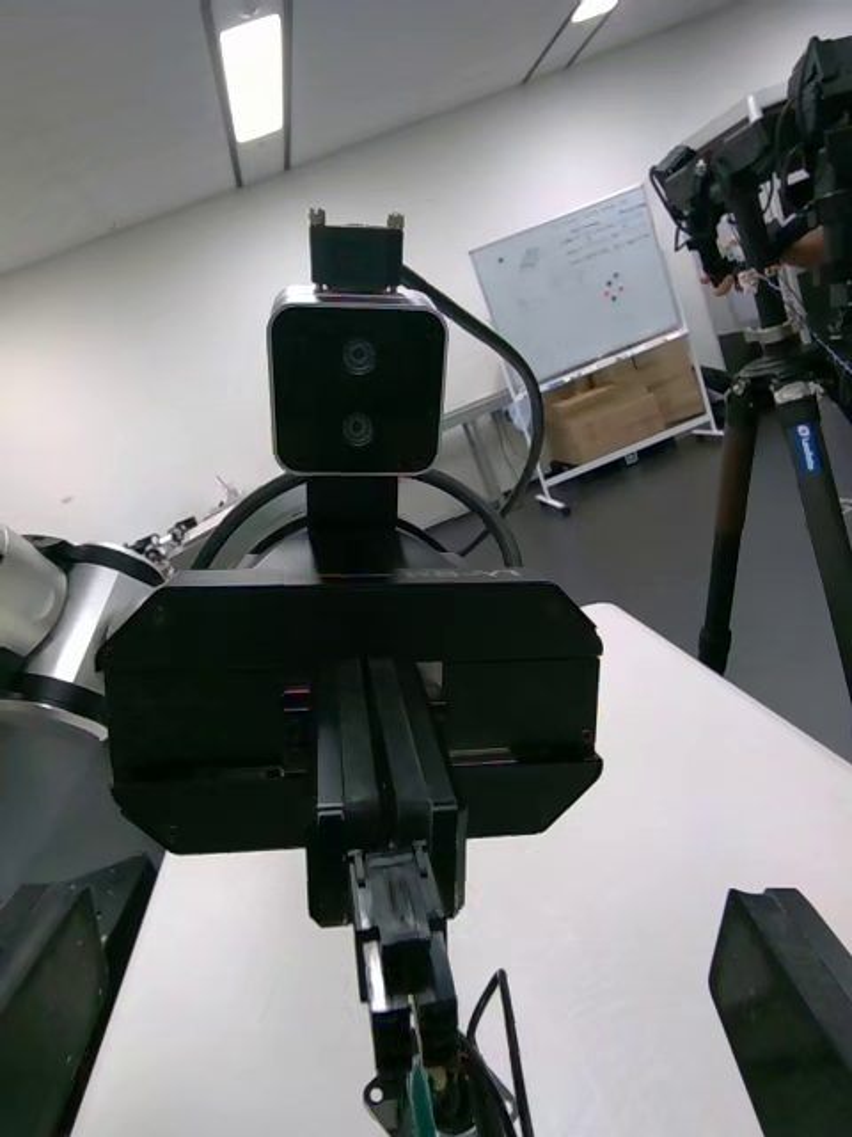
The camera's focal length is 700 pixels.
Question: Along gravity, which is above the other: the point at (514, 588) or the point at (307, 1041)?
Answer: The point at (514, 588)

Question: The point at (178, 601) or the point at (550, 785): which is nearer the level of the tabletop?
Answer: The point at (550, 785)

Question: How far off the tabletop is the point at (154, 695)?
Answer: 39.2 cm

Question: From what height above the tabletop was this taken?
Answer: 43.5 cm

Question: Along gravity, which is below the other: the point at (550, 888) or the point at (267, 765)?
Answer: The point at (550, 888)

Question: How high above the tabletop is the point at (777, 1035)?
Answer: 35.0 cm

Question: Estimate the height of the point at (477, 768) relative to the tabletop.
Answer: 34.6 cm

